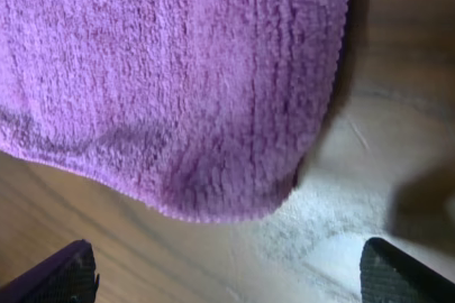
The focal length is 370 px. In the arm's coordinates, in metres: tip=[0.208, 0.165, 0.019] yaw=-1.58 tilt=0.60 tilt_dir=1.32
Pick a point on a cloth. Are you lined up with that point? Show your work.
Cloth: at (125, 53)
Going straight down, the gripper lands at: (279, 214)
Offset right in the picture: about -0.067 m
Offset up in the picture: about 0.050 m
Picture right, in the arm's axes = (cos(yaw), sin(yaw)) = (cos(-1.58), sin(-1.58)) = (-0.009, -1.000)
Picture up, in the arm's axes = (-sin(yaw), cos(yaw)) = (1.000, -0.009)
Move = offset right * picture right + offset up * picture up = -0.067 * (-0.009, -1.000) + 0.050 * (1.000, -0.009) = (0.051, 0.067) m
New position = tip + move = (0.208, 0.165) + (0.051, 0.067) = (0.259, 0.232) m
Length of the move = sqrt(0.051^2 + 0.067^2) = 0.084 m
Lined up (within 0.02 m)? 0.084 >= 0.02, so no
